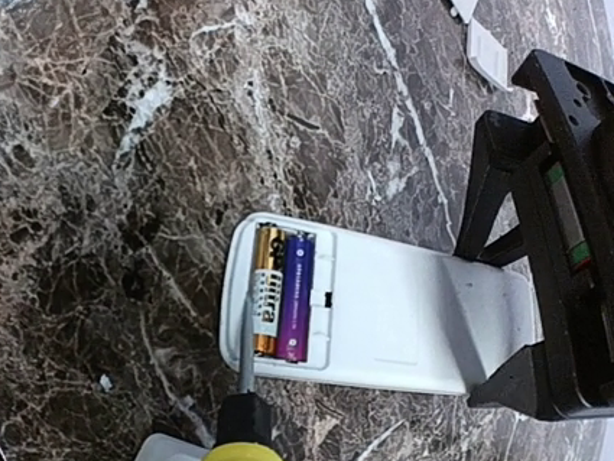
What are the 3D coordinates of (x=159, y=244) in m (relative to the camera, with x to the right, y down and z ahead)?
(-0.047, 0.004, 0.154)

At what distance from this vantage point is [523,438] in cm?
38.7

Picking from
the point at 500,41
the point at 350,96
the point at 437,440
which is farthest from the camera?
the point at 500,41

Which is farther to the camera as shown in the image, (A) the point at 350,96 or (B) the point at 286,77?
(A) the point at 350,96

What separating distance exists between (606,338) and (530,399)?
2.6 cm

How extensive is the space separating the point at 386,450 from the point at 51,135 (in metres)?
0.220

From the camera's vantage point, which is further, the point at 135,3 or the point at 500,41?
the point at 500,41

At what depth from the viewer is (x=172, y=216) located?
157mm

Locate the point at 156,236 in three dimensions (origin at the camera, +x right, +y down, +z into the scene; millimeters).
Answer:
(-48, 2, 153)

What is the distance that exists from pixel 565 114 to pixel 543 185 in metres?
0.020

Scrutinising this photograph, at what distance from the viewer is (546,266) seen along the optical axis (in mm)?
117

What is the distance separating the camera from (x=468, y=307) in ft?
0.594

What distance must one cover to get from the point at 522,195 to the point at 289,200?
8.9 cm

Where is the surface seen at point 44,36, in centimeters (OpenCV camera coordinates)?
(-7.5, -5.9, 12.4)

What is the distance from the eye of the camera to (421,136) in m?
0.244

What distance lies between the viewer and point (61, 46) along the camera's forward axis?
128 mm

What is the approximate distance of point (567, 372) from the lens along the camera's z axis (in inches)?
4.07

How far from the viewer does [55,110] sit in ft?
0.423

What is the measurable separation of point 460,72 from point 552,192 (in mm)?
172

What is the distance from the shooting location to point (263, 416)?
0.109 meters

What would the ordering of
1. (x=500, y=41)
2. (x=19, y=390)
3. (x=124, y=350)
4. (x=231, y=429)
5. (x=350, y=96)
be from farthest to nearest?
(x=500, y=41) → (x=350, y=96) → (x=124, y=350) → (x=19, y=390) → (x=231, y=429)

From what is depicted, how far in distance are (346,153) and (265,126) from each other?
4.3cm

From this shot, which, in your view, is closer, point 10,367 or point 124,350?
point 10,367
